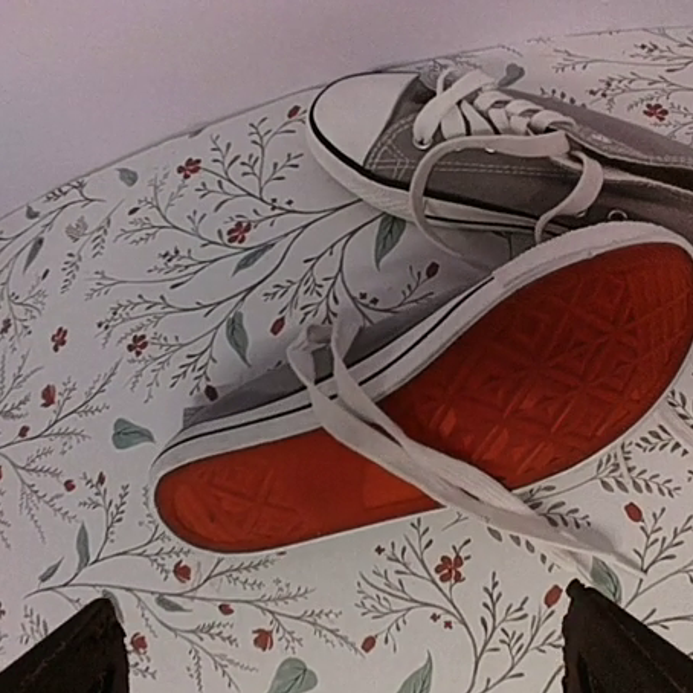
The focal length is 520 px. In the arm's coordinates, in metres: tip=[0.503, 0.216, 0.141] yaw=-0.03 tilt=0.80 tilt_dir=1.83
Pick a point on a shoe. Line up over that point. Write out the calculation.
Shoe: at (466, 153)
Spot straight below the gripper: (429, 570)
Error right in the picture ≈ 0.037 m
Error up in the picture ≈ 0.172 m
Picture right, in the arm's axes = (cos(yaw), sin(yaw)) = (cos(-0.03), sin(-0.03)) = (1.000, -0.030)
Picture up, in the arm's axes = (-sin(yaw), cos(yaw)) = (0.030, 1.000)
Move = error right × picture right + error up × picture up = 0.037 × (1.000, -0.030) + 0.172 × (0.030, 1.000) = (0.042, 0.171) m
Target = tip + move = (0.503, 0.216) + (0.042, 0.171) = (0.545, 0.387) m
Length of the move = √(0.042² + 0.171²) = 0.176 m
Lined up already (within 0.02 m)? 0.176 ≥ 0.02, so no
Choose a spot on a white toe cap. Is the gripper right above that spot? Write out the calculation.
White toe cap: at (354, 107)
Spot straight below the gripper: (429, 570)
Error right in the picture ≈ -0.013 m
Error up in the picture ≈ 0.221 m
Picture right, in the arm's axes = (cos(yaw), sin(yaw)) = (cos(-0.03), sin(-0.03)) = (1.000, -0.030)
Picture up, in the arm's axes = (-sin(yaw), cos(yaw)) = (0.030, 1.000)
Move = error right × picture right + error up × picture up = -0.013 × (1.000, -0.030) + 0.221 × (0.030, 1.000) = (-0.006, 0.221) m
Target = tip + move = (0.503, 0.216) + (-0.006, 0.221) = (0.497, 0.437) m
Length of the move = √((-0.006)² + 0.221²) = 0.221 m
Lined up (within 0.02 m)? 0.221 ≥ 0.02, so no
